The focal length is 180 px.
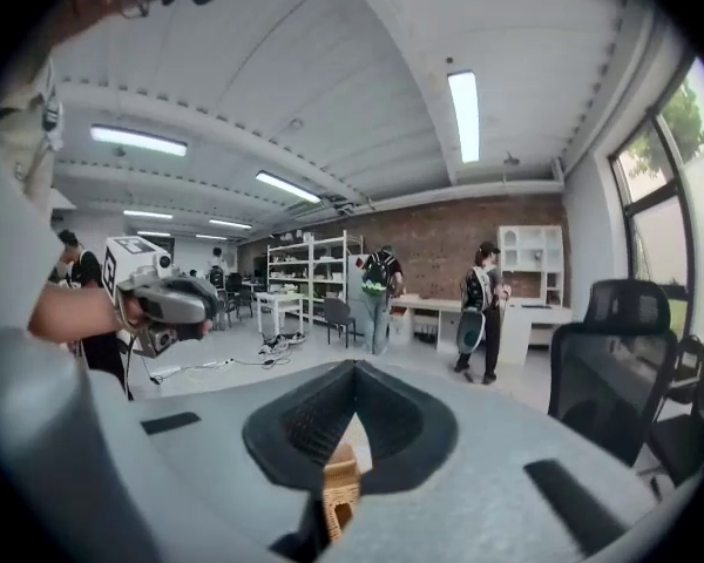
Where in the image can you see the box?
[339,486]

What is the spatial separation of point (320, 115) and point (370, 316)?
254.7cm

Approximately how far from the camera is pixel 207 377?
1569 millimetres

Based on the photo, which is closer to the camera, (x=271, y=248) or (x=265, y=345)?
(x=265, y=345)

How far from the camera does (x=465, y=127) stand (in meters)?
1.12

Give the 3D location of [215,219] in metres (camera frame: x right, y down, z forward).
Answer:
(-3.654, -1.603, 3.912)

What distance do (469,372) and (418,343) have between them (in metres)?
1.11

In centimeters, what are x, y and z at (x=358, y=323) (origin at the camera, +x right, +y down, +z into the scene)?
(12.1, 78.9, 331.0)

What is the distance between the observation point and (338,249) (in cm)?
419.5

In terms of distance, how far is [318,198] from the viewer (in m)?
2.94

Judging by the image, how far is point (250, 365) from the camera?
2.00 meters

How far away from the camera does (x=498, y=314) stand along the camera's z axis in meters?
1.55

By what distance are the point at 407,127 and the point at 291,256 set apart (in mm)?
4272

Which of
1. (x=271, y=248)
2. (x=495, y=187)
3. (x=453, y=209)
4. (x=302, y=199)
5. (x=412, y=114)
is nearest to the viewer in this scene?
(x=412, y=114)

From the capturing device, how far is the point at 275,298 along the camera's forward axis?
278.5 cm

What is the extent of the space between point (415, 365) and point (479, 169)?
3.17 meters

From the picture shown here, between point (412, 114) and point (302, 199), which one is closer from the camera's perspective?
point (412, 114)

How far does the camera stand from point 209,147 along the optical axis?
5.523 ft
